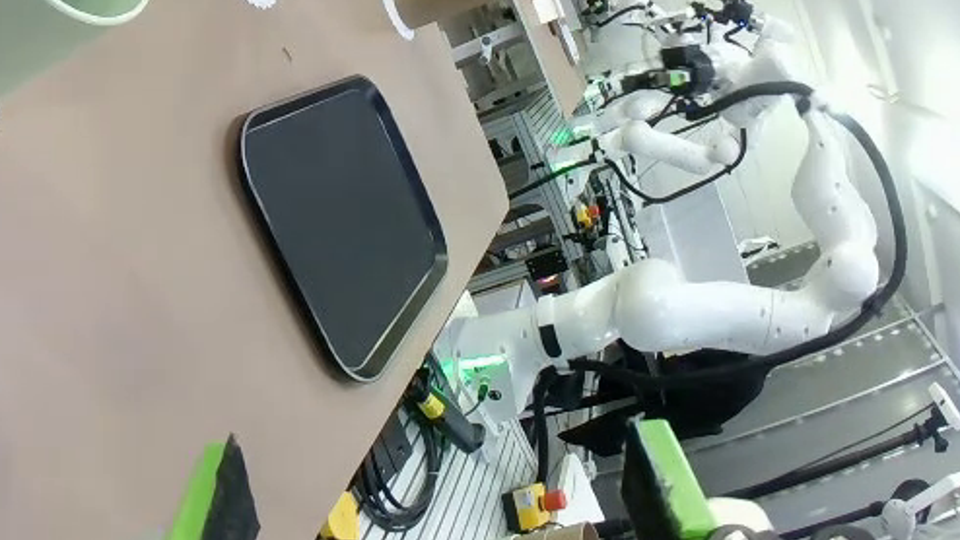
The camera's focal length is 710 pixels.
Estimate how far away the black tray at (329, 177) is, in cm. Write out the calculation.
Physical size ≈ 25.8 cm
Edges: (292, 99), (404, 332)
Apparent size = √((404 − 292)² + (332 − 99)²) = 259 px
Distance from the camera = focal length × physical size / apparent size = 710 × 25.8 / 259 = 70.7 cm
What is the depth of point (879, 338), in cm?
417.7
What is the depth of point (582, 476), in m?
1.401
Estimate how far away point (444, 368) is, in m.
1.070
